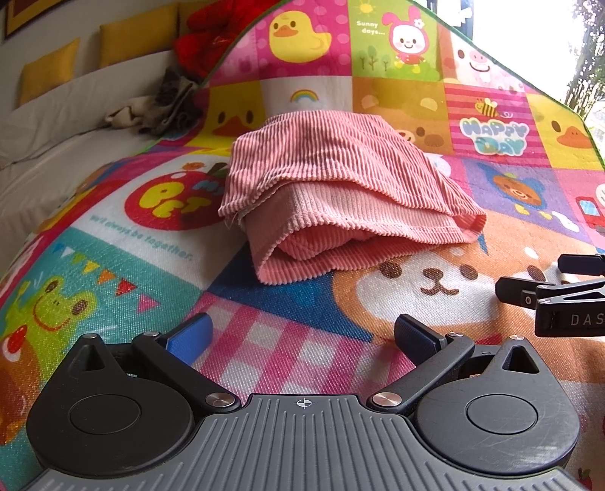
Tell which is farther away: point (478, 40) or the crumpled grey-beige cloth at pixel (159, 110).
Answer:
The crumpled grey-beige cloth at pixel (159, 110).
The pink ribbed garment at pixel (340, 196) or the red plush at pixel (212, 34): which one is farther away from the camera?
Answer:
The red plush.
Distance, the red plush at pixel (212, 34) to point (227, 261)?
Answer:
1.028m.
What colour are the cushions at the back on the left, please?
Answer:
Mustard yellow
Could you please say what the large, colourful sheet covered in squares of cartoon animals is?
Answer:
It appears to be a children's play mat.
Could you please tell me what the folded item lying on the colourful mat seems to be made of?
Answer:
Ribbed fabric, perhaps corduroy
